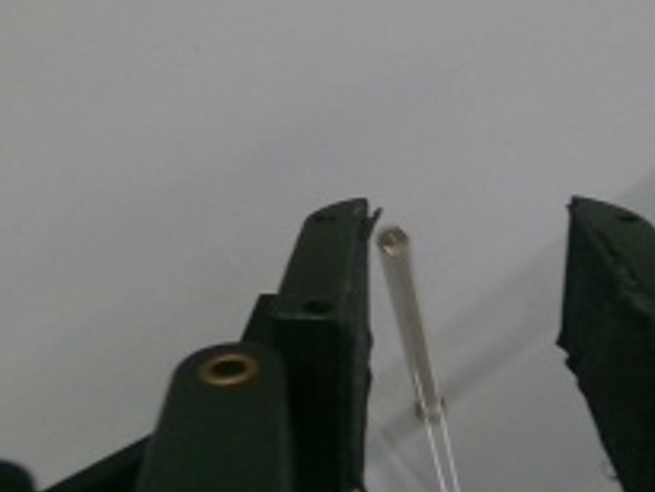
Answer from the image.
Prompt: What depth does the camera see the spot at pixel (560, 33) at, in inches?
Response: 9.6 inches

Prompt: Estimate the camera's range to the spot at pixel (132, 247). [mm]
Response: 215 millimeters

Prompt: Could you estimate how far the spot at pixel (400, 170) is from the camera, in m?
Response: 0.220 meters

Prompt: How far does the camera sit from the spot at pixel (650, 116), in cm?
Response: 22.0 centimeters

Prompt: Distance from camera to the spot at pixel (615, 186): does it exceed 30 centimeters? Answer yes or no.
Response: no

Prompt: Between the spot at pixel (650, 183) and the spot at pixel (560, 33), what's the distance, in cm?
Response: 7.2 centimeters

